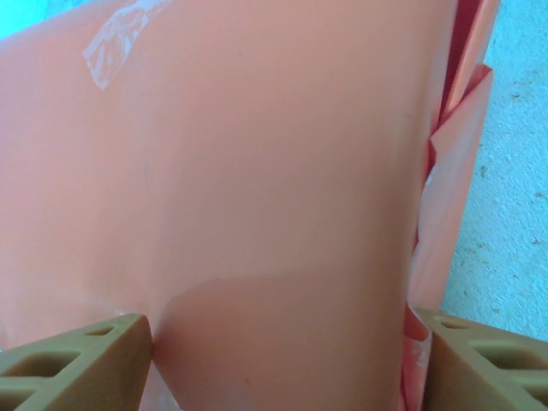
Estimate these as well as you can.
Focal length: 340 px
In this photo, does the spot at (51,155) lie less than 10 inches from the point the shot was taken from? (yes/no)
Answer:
yes
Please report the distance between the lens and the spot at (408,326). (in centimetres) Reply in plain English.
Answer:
From the lens, the spot at (408,326) is about 8.5 centimetres away.
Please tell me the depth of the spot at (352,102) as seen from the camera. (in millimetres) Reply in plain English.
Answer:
Along the camera's viewing axis, the spot at (352,102) is 79 millimetres out.
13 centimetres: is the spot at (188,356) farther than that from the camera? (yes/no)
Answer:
no
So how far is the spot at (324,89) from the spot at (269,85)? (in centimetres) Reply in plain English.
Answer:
The real-world distance between the spot at (324,89) and the spot at (269,85) is approximately 1.5 centimetres.
